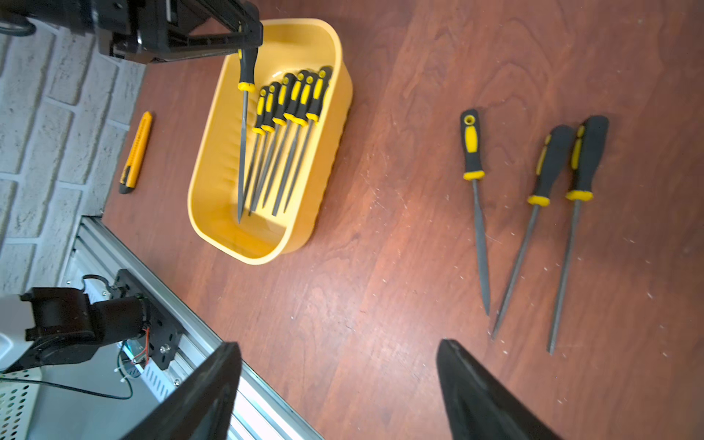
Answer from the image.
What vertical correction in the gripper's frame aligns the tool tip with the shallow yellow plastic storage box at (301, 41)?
The up/down offset of the shallow yellow plastic storage box at (301, 41) from the tool axis, in gripper coordinates, is 12.9 cm up.
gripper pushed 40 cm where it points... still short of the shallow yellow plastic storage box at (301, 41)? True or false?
False.
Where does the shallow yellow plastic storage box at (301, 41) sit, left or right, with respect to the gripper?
For the shallow yellow plastic storage box at (301, 41), it's left.
